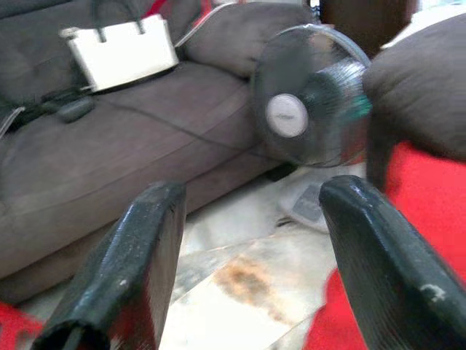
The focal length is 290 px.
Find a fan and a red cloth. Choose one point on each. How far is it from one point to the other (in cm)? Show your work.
Fan: pixel (313, 106), depth ≈ 65.0 cm
Red cloth: pixel (426, 185), depth ≈ 38.4 cm
Difference across the image ≈ 18.4 cm
Depth difference = 65.0 - 38.4 = 26.6 cm
Straight-line distance = sqrt(difference across the image^2 + depth difference^2) = sqrt(18.4^2 + 26.6^2) = 32.3 cm
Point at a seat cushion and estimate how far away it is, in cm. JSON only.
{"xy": [73, 175], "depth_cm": 71.4}
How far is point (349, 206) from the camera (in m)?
0.081
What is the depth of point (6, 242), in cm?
68.2
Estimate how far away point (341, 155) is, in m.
0.718
